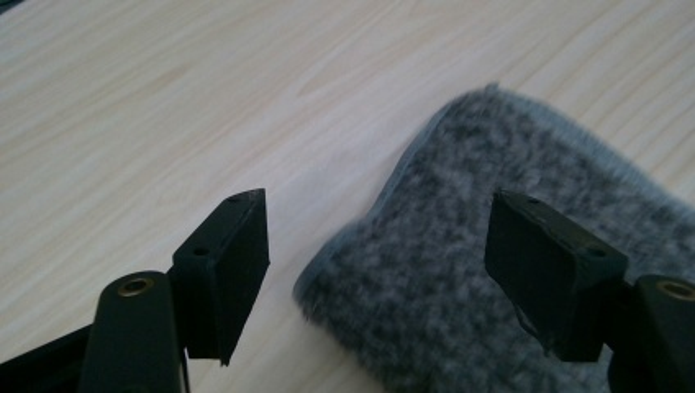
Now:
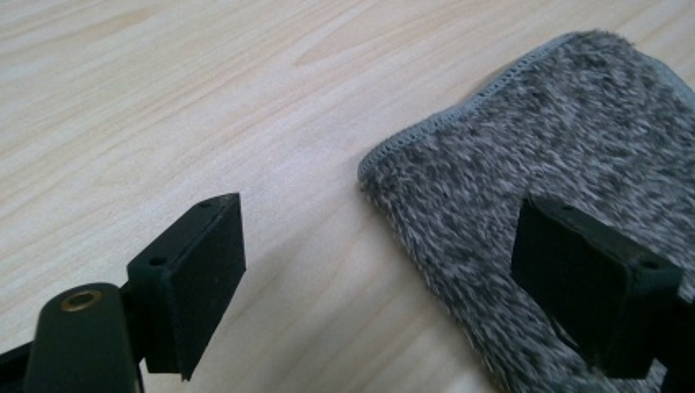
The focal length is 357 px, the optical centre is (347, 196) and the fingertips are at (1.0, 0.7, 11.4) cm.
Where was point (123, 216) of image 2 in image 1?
[177, 226]
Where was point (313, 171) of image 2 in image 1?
[316, 180]
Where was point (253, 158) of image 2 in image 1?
[269, 173]
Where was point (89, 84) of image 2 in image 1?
[150, 128]
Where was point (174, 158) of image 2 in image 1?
[211, 179]
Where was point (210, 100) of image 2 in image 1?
[235, 131]
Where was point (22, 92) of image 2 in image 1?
[105, 140]
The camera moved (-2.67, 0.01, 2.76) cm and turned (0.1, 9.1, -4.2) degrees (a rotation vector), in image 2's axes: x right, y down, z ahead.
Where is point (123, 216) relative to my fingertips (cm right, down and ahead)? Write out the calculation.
Same point in image 1: (177, 226)
Lens distortion: small
Corrected for the turn = (177, 226) rotated by (-0.1, -9.1, 4.2) degrees = (99, 214)
Parallax in x = 99 - 123 = -24 px
Pixels from centre = 99 - 347 = -248 px
Depth = (focal length * move right - pixels from centre * move ahead) / parallax = (357 * (-2.67) - (-248) * 2.76) / (-24) = (-953.19 - (-684.48)) / (-24) = -268.71 / (-24) = 11.2 cm
Right of the camera = (x - centre x) * depth / focal length = (123 - 347) * 11.2 / 357 = -7.0 cm
Down from the camera = (y - centre y) * depth / focal length = (216 - 196) * 11.2 / 357 = 0.6 cm
From the fingertips = (right, down, depth) - fingertips = (-7.0, 0.6, 11.2) - (1.0, 0.7, 11.4) = (-8.0, -0.1, -0.2) cm
Would the fingertips close on that exact spot? no
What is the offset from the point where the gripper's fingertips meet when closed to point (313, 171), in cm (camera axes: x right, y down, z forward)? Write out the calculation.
Same point in image 1: (316, 180)
Lens distortion: small
Corrected for the turn = (316, 180) rotated by (-0.1, -9.1, 4.2) degrees = (259, 176)
Parallax in x = 259 - 313 = -54 px
Pixels from centre = 259 - 347 = -88 px
Depth = (focal length * move right - pixels from centre * move ahead) / parallax = (357 * (-2.67) - (-88) * 2.76) / (-54) = (-953.19 - (-242.88)) / (-54) = -710.31 / (-54) = 13.2 cm
Right of the camera = (x - centre x) * depth / focal length = (313 - 347) * 13.2 / 357 = -1.3 cm
Down from the camera = (y - centre y) * depth / focal length = (171 - 196) * 13.2 / 357 = -0.9 cm
From the fingertips = (right, down, depth) - fingertips = (-1.3, -0.9, 13.2) - (1.0, 0.7, 11.4) = (-2.3, -1.6, 1.8) cm
Would the fingertips close on that exact spot? no
